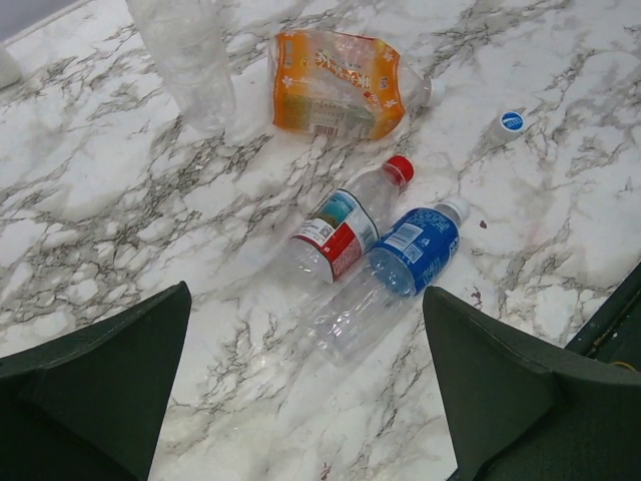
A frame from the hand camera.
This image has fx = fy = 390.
Operator: If someone blew on the blue-and-white cap at pixel (511, 122) from the side facing the middle of the photo, which way would it drift in the image, right or left?
Robot: Right.
Operator: To tow the blue-and-white cap at pixel (511, 122) farther from the blue-labelled bottle at pixel (414, 252), which way should the robot drag it, left or right?
Robot: Right.
Operator: In the camera's view, which way, right or left, should the blue-labelled bottle at pixel (414, 252) be pushed to move it away from the gripper?
Robot: Right.
